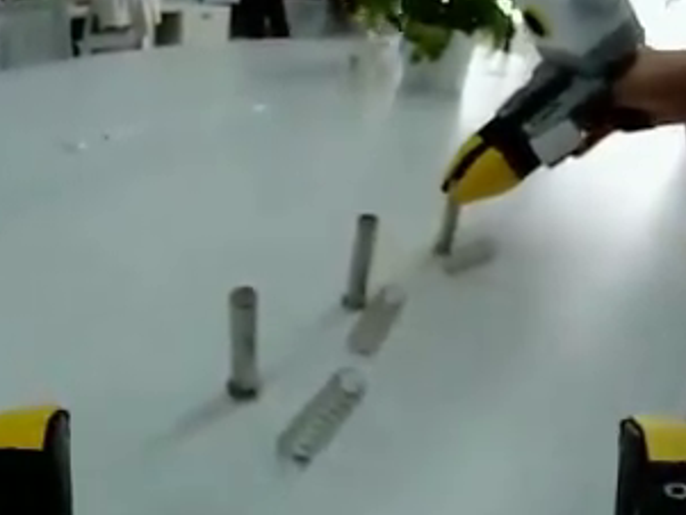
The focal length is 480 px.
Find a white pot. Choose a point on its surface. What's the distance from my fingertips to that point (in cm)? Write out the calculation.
Where the fingertips would meet: pixel (367, 421), depth: about 11.6 cm
White pot: pixel (425, 76), depth: about 90.1 cm
Forward = object depth - fingertip depth = 90.1 - 11.6 = 78.5 cm
Right of the fingertips: about 13.3 cm
Down from the fingertips: about -28.9 cm
Distance = sqrt(forward^2 + right^2 + down^2) = sqrt(78.5^2 + 13.3^2 + (-28.9)^2) = 84.7 cm
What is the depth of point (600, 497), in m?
0.166
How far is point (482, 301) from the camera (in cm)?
30.4
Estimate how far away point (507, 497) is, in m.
0.169
